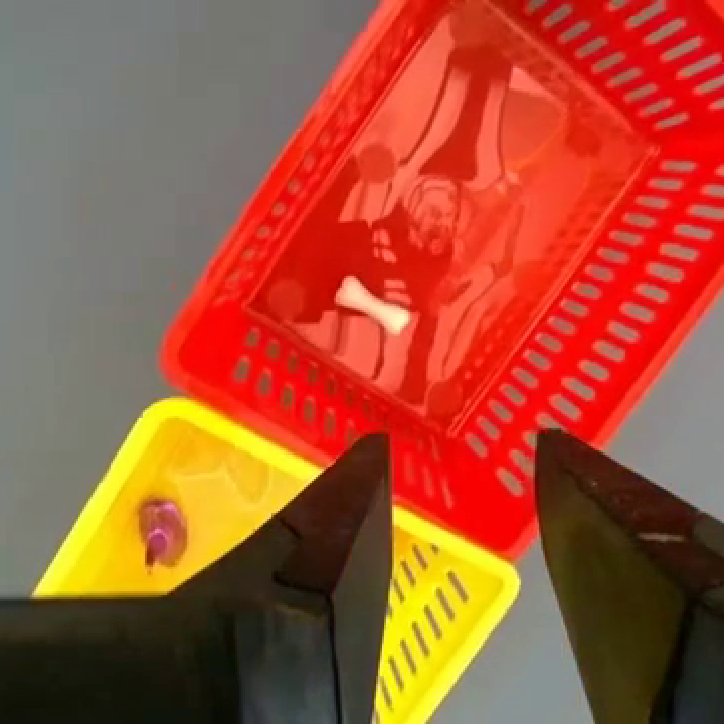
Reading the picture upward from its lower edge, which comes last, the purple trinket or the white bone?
The white bone.
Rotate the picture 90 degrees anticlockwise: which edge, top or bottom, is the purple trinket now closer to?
Bottom.
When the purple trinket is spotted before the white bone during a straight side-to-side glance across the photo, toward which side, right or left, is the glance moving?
Right.
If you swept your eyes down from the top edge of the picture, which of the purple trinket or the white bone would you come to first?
The white bone.
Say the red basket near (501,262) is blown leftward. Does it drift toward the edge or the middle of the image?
The middle.
